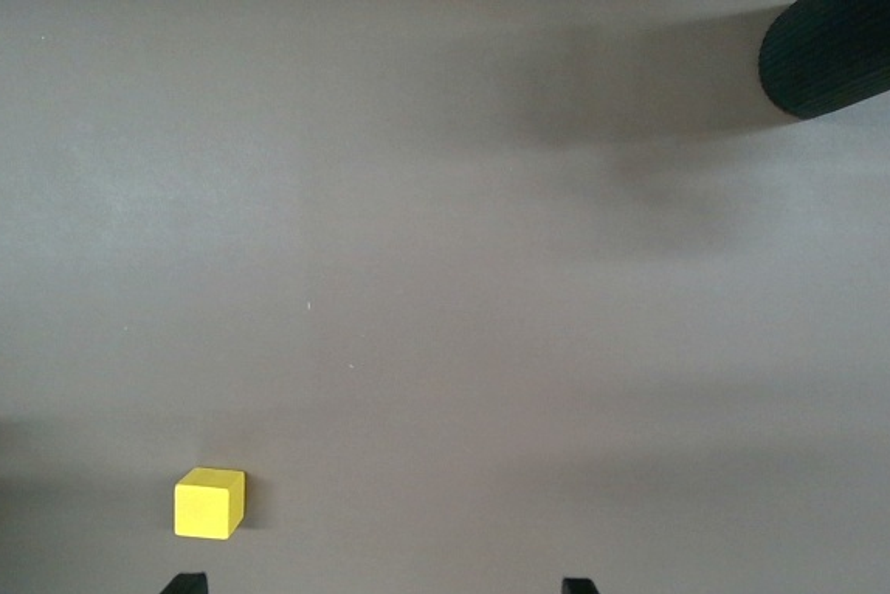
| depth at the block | 53.3 cm |
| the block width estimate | 6.2 cm |
